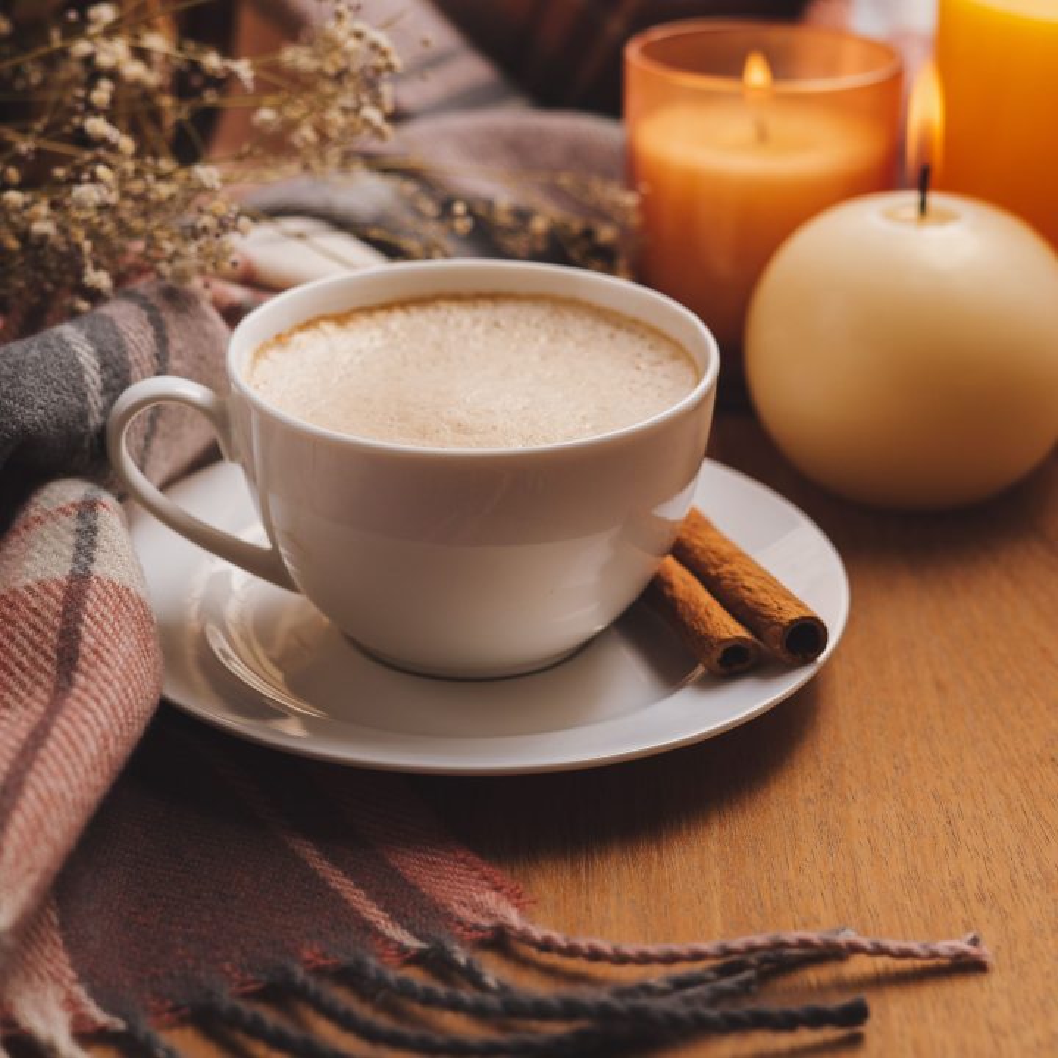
What's the real length of the white saucer, longest dimension, in cm? Roughly is fine. Just the number. 14
From the camera, how far is the white saucer, in cm? Roughly is fine. Just the number. 46
Determine the length of the cup rim at pixel <469, 451>. Give it in cm. Roughly is fine. Just the number. 10
